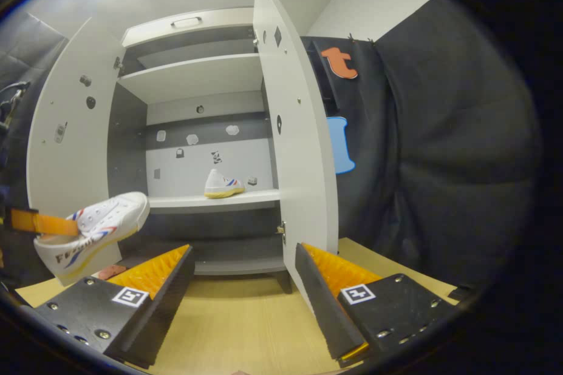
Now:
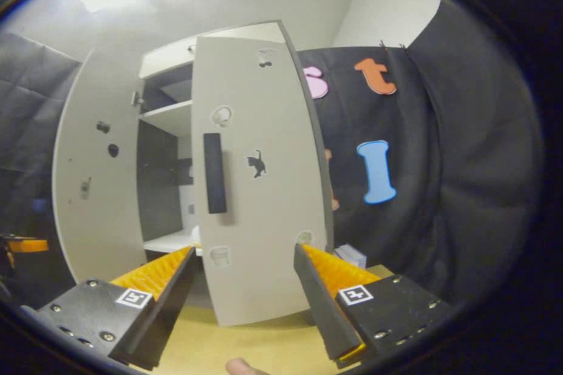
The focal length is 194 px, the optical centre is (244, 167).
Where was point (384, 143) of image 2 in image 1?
[343, 119]
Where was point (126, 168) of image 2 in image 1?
[100, 121]
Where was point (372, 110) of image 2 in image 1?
[334, 91]
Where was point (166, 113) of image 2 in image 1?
[140, 77]
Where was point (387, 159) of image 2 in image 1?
[345, 134]
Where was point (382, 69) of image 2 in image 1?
[347, 57]
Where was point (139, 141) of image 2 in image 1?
[114, 100]
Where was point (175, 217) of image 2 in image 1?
[140, 180]
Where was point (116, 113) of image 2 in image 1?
[99, 71]
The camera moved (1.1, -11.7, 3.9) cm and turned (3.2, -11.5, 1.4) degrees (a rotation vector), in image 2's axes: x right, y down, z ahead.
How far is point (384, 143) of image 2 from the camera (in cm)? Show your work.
In image 1: (343, 119)
Lens distortion: too large to triangulate
Depth by eye ≈ 76.3 cm
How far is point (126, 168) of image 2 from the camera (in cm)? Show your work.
In image 1: (100, 121)
Lens distortion: too large to triangulate
Depth by eye ≈ 48.4 cm
